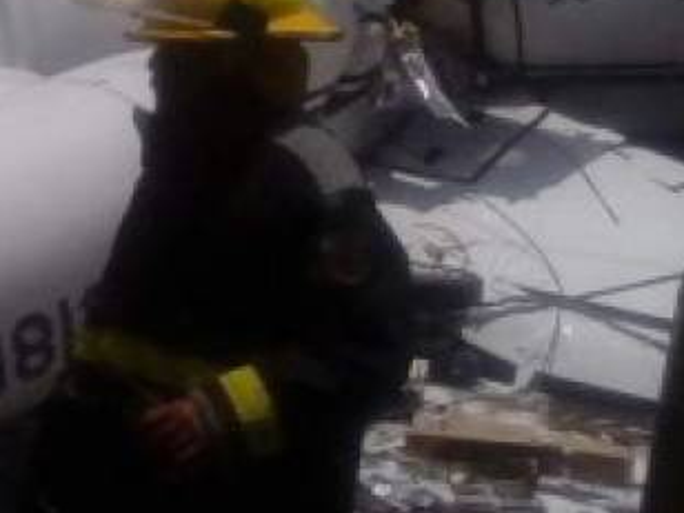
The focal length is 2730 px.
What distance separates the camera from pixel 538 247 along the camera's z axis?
11.2 metres

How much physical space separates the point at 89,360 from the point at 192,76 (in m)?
0.51

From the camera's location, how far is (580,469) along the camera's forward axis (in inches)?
378

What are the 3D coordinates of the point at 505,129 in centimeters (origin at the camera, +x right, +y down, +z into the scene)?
(71, -56, 1214)

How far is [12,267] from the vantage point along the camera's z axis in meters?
8.42

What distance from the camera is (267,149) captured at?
15.0ft

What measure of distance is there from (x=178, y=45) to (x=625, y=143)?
26.3 ft

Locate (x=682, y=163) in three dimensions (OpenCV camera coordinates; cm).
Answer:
(163, -45, 1333)

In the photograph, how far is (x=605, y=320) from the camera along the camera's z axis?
35.3 ft

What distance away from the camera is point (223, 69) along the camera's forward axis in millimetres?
4519

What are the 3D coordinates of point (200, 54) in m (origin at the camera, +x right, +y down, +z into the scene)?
(-0.23, -0.33, 4.51)

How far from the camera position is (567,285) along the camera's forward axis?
1099cm

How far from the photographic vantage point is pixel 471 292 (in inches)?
417

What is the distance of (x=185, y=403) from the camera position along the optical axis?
442cm
